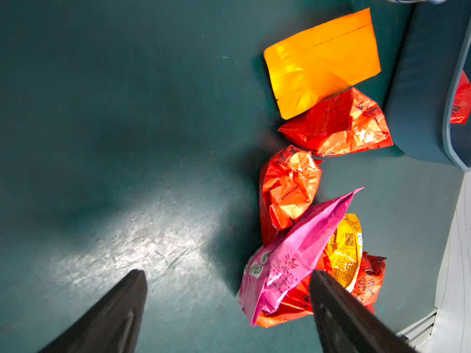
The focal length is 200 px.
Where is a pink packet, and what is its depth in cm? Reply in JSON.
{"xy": [283, 261], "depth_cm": 14.7}
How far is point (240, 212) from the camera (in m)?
0.172
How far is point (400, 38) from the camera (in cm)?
25.0
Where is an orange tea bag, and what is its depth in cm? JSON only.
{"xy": [324, 59], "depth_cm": 16.4}
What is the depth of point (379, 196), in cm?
28.3
